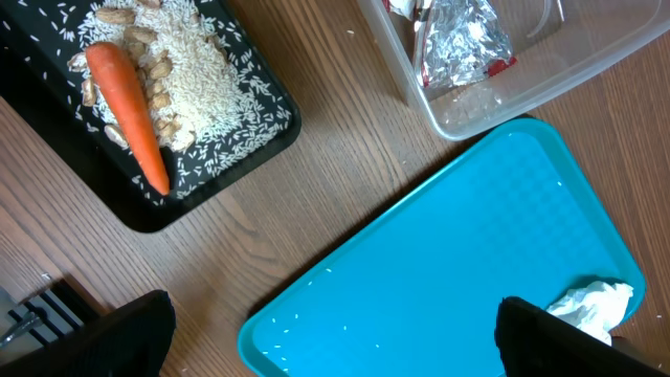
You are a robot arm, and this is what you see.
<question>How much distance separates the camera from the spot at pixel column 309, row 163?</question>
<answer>Around 33.6 centimeters</answer>
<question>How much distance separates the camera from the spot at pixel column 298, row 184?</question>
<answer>Around 34.2 centimeters</answer>
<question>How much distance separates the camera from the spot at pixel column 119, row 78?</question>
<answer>Around 26.4 centimeters</answer>
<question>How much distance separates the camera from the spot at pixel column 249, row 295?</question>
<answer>Around 37.8 centimeters</answer>
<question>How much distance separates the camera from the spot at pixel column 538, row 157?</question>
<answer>Around 34.7 centimeters</answer>
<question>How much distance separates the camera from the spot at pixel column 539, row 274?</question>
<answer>Around 39.2 centimeters</answer>
